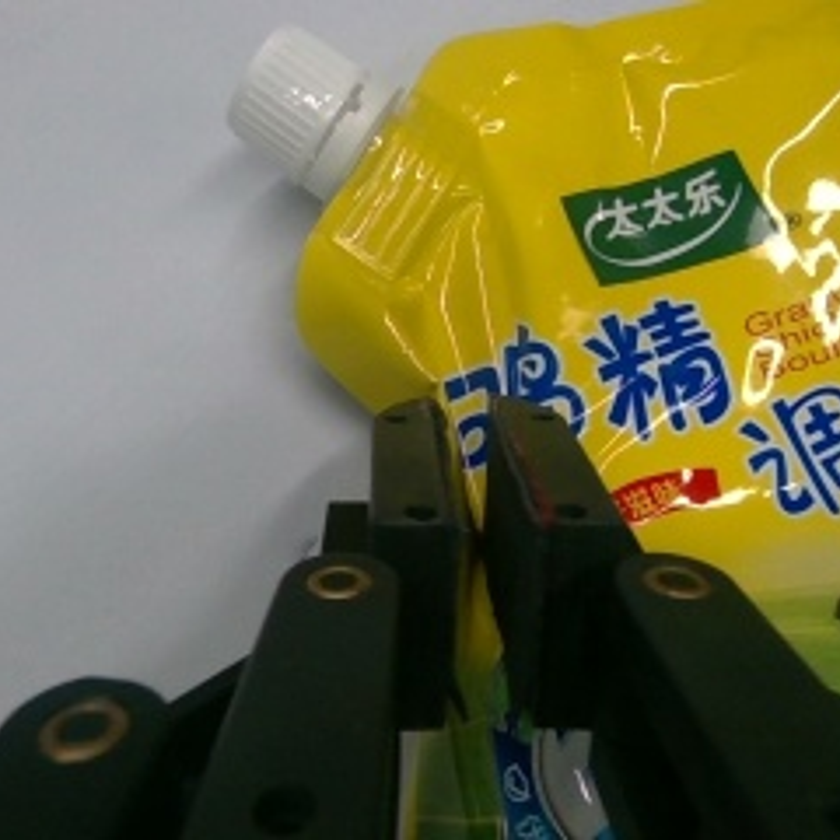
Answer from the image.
1. How wide do my fingers need to spread to hold the white cap?
[A] 2.1 cm
[B] 1.1 cm
[A]
